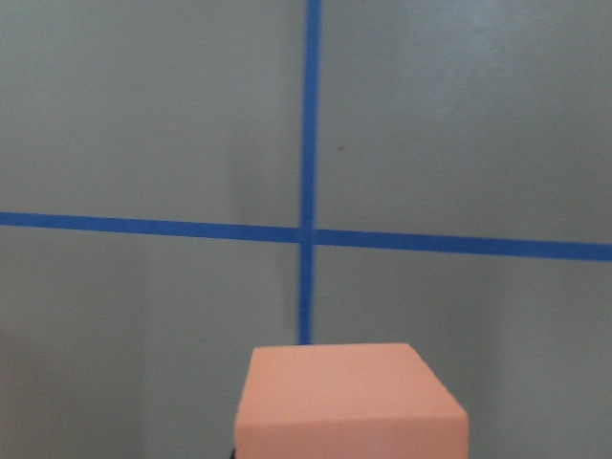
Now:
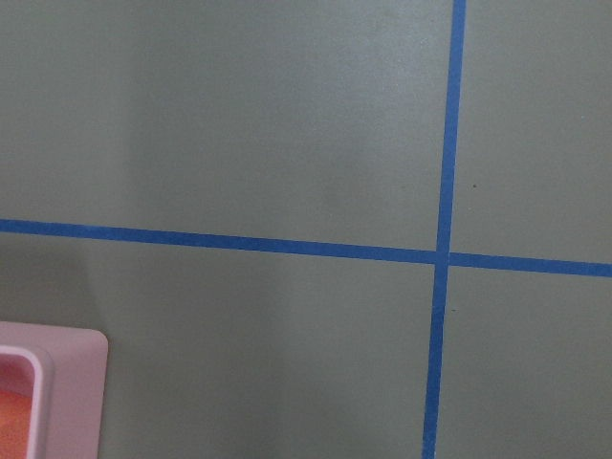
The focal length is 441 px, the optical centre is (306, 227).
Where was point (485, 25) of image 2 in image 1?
out of view
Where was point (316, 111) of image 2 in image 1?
[205, 70]
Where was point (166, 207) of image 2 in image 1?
[68, 189]
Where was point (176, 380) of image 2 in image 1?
[85, 364]
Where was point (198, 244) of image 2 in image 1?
[97, 225]
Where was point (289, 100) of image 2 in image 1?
[176, 62]
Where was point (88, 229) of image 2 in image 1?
[3, 215]
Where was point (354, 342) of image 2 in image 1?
[255, 327]
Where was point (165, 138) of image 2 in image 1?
[63, 118]
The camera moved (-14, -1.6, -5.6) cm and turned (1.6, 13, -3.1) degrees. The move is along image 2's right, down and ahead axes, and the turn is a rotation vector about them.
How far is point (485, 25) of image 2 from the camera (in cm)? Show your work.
Same point in image 1: out of view, so can't triangulate
Depth by eye ≈ 34.5 cm
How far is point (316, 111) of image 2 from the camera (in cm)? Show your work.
Same point in image 1: (205, 70)
Lens distortion: small
Without the rotation = (205, 70) rotated by (-1.6, -13, 3.1) degrees = (103, 63)
Parallax in x = 103 - 316 = -213 px
Pixels from centre = 103 - 306 = -203 px
Depth = (focal length * move right - pixels from centre * move ahead) / parallax = (441 * (-14) - (-203) * (-5.6)) / (-213) = (-6174 - 1136.8) / (-213) = -7310.8 / (-213) = 34.3 cm
